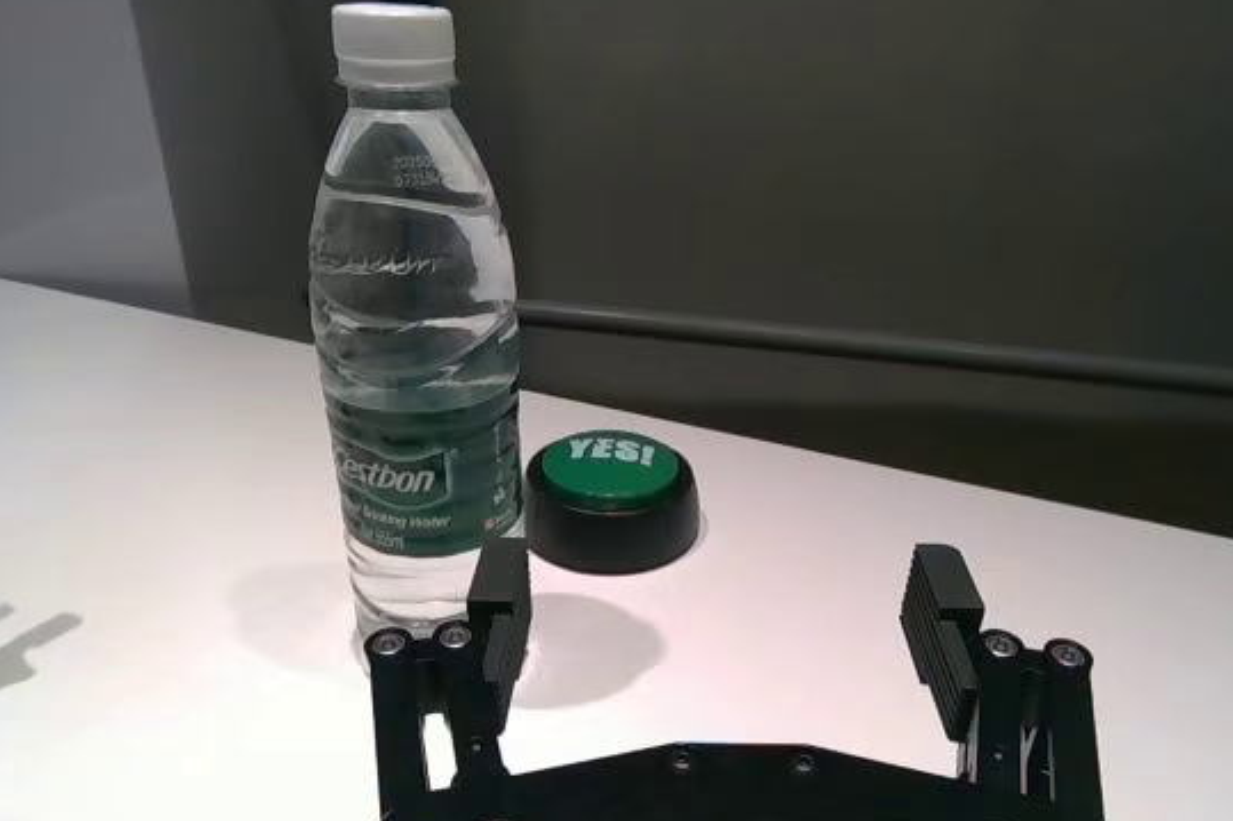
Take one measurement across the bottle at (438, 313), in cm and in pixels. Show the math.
True size ≈ 6.2 cm
Endpoints: (311, 324), (516, 307)
Apparent size = sqrt((516 - 311)^2 + (324 - 307)^2) = 206 px
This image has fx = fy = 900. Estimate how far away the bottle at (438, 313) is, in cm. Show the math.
Depth = focal length * true size / apparent size = 900 * 6.2 / 206 = 27.1 cm
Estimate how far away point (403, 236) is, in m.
0.253
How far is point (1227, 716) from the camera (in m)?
0.351
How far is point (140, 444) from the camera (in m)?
0.497
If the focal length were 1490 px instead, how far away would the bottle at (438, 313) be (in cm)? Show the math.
Depth = focal length * true size / apparent size = 1490 * 6.2 / 206 = 44.8 cm
